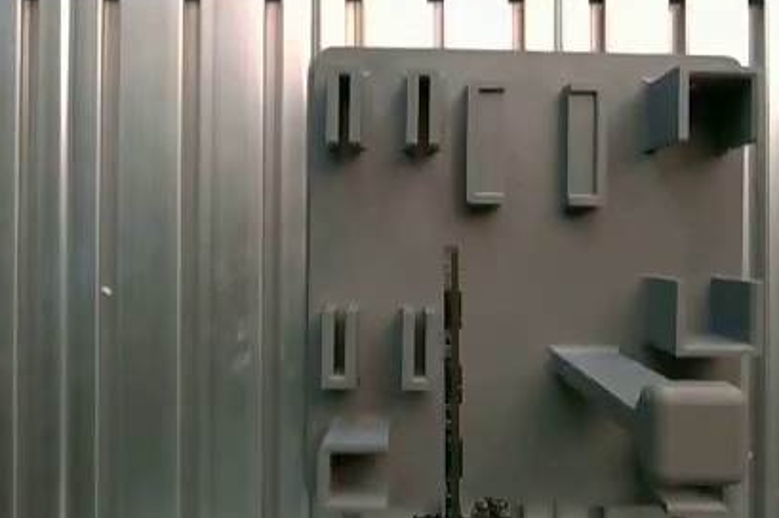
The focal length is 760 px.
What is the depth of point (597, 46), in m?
0.369
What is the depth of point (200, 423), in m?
0.362
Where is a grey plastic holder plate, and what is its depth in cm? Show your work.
Position in the image: (517, 160)
Edge pixels: (522, 501), (532, 53)
Apparent size = √((532 - 522)² + (501 - 53)²) = 448 px
Actual size ≈ 21.3 cm
Depth = focal length · actual size / apparent size = 760 · 21.3 / 448 = 36.1 cm
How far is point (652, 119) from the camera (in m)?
0.353
